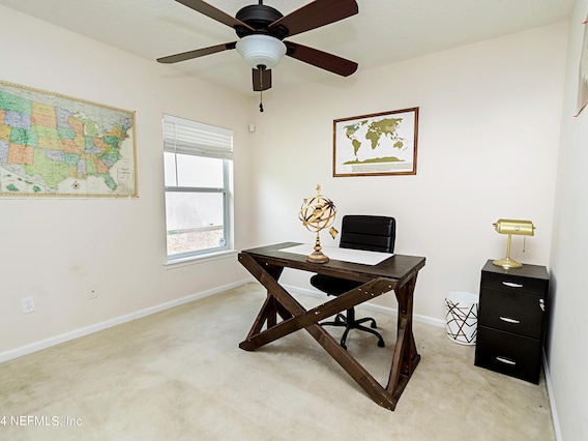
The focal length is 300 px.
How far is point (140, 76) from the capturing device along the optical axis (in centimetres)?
292

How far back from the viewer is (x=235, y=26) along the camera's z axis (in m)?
1.64

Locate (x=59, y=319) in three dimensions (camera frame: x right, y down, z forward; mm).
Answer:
(-1947, 823, 2505)

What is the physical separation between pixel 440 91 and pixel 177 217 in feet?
9.82

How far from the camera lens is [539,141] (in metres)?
2.29

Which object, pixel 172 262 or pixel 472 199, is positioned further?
pixel 172 262

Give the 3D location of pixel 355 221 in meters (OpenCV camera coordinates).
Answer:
(0.56, 0.00, 2.68)

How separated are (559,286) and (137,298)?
3.46 m

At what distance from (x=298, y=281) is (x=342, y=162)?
1605 millimetres

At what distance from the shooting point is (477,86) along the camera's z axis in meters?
2.52

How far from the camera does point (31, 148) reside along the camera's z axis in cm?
231

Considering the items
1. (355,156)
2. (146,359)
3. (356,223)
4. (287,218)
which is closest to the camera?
(146,359)

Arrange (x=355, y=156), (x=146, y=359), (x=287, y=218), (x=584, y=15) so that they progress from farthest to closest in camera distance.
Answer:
(x=287, y=218) > (x=355, y=156) > (x=146, y=359) > (x=584, y=15)

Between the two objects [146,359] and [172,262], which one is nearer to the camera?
[146,359]

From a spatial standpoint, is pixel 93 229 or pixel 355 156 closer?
pixel 93 229

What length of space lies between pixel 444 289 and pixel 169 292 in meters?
2.85

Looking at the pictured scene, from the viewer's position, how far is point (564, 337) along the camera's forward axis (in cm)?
154

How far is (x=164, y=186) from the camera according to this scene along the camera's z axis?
319cm

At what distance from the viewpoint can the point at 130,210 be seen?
294cm

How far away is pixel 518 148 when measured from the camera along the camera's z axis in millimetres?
2374

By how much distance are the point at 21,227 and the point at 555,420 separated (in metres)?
3.69

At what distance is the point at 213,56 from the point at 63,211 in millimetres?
1917

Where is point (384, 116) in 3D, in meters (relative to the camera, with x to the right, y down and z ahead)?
(0.92, -1.06, 2.99)
